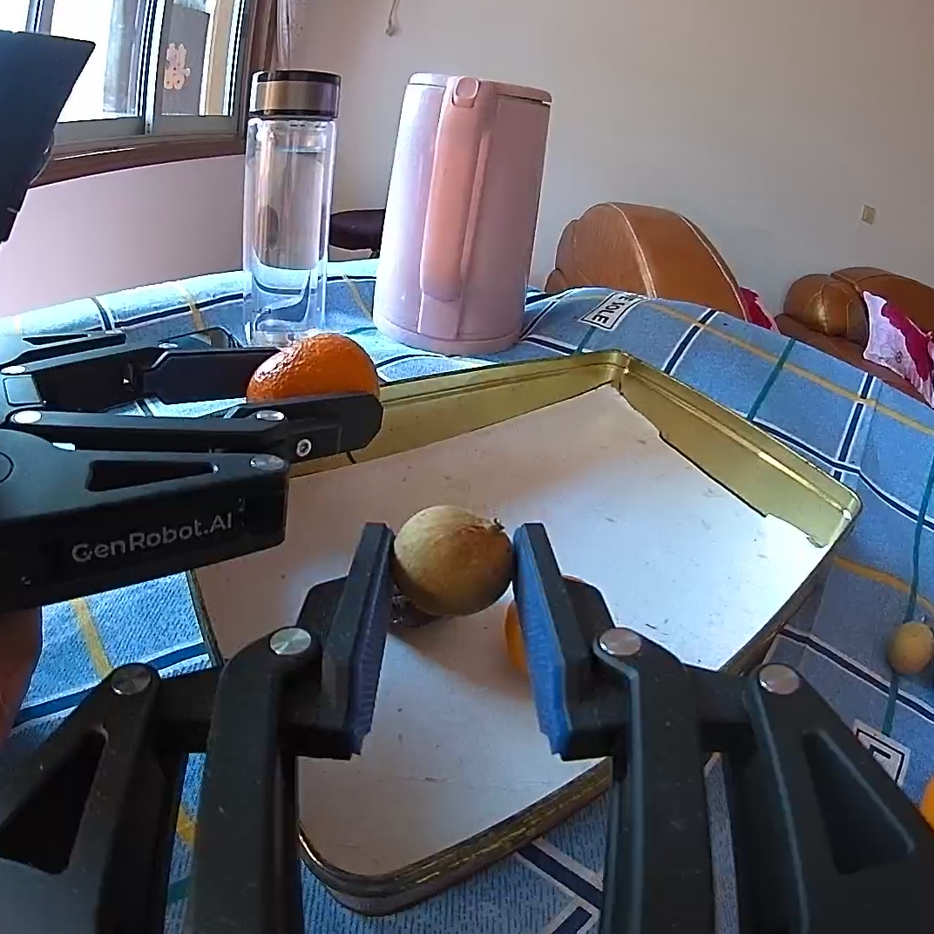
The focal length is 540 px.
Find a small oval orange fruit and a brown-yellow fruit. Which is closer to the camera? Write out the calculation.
Small oval orange fruit: pixel (323, 362), depth ≈ 17.2 cm
Brown-yellow fruit: pixel (454, 562), depth ≈ 10.4 cm
Compare the depths: 10.4 < 17.2
Closer: brown-yellow fruit
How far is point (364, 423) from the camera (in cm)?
16.2
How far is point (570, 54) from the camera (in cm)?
198.5
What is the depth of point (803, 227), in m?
2.127
